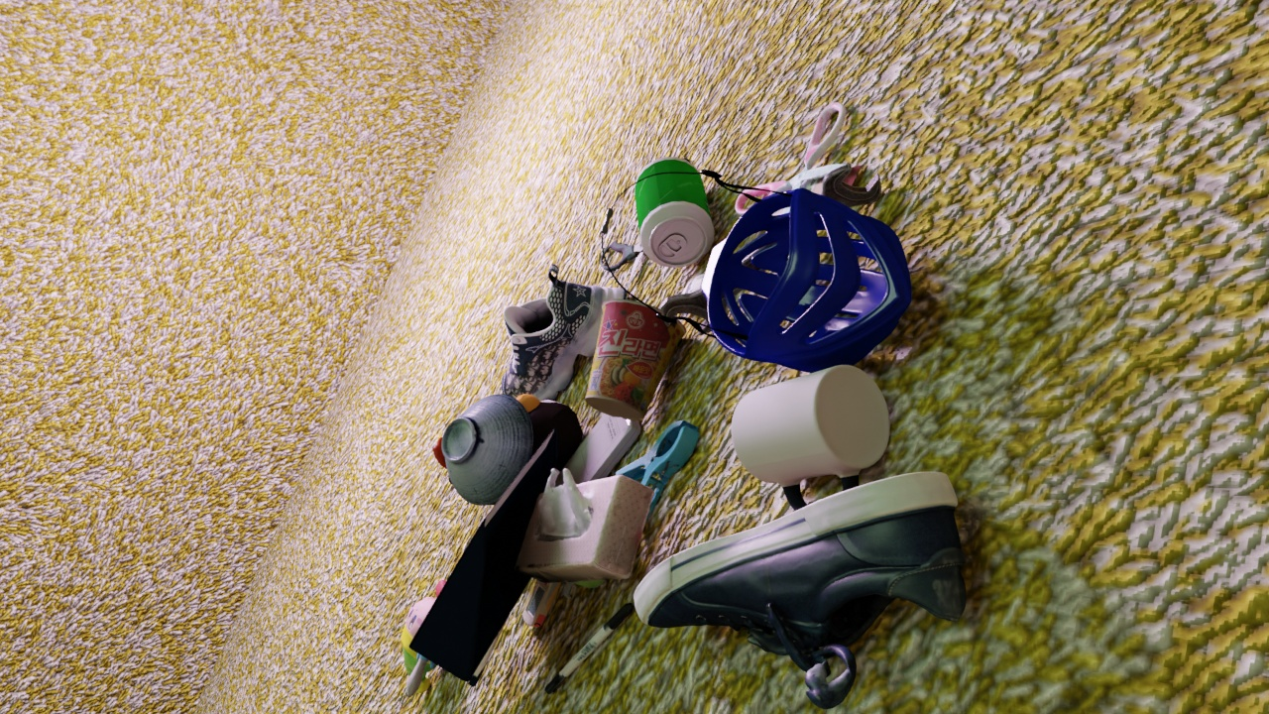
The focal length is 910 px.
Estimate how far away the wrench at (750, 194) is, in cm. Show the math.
Edges: (660, 308), (863, 169)
True size parallel to the image plane ≈ 24.3 cm
Size in pixels = √((863 − 660)² + (308 − 169)²) = 246 px
Distance = focal length × true size ÷ size in pixels = 910 × 24.3 ÷ 246 = 89.9 cm
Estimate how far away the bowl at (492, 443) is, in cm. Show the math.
Edges: (488, 395), (488, 505)
True size parallel to the image plane ≈ 13.0 cm
Size in pixels = 505 − 395 = 110 px
Distance = focal length × true size ÷ size in pixels = 910 × 13.0 ÷ 110 = 107.5 cm
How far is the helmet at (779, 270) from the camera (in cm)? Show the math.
Edges: (733, 225), (891, 333)
True size parallel to the image plane ≈ 15.7 cm
Size in pixels = √((891 − 733)² + (333 − 225)²) = 191 px
Distance = focal length × true size ÷ size in pixels = 910 × 15.7 ÷ 191 = 74.8 cm
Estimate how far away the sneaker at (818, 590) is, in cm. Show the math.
Edges: (639, 619), (956, 498)
True size parallel to the image plane ≈ 24.1 cm
Size in pixels = √((956 − 639)² + (619 − 498)²) = 339 px
Distance = focal length × true size ÷ size in pixels = 910 × 24.1 ÷ 339 = 64.7 cm
